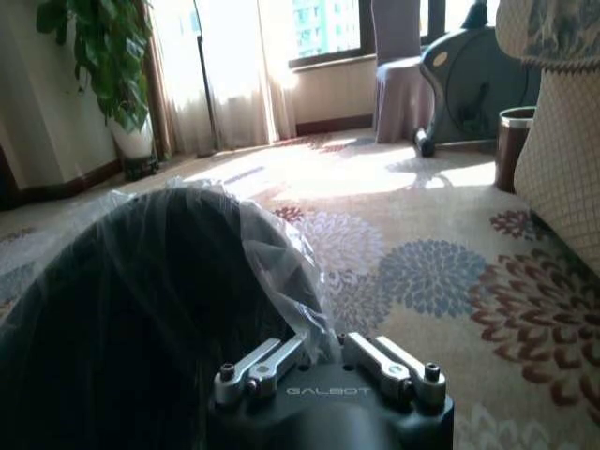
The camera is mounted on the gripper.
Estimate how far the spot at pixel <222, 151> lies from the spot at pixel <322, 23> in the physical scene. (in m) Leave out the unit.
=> 1.33
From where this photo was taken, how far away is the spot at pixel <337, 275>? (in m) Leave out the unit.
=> 1.10
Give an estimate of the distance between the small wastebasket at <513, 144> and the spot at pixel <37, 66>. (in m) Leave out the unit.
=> 3.05
